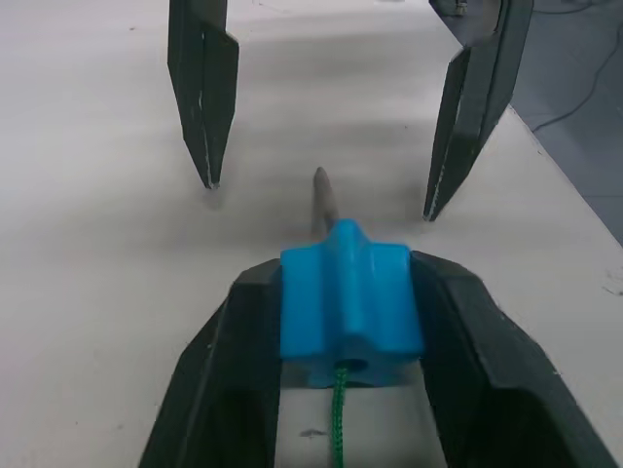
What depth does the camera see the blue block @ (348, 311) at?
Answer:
In camera coordinates, the blue block @ (348, 311) has a depth of 7.5 cm.
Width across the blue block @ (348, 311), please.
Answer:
Measured across, the blue block @ (348, 311) comes to 2.9 cm.
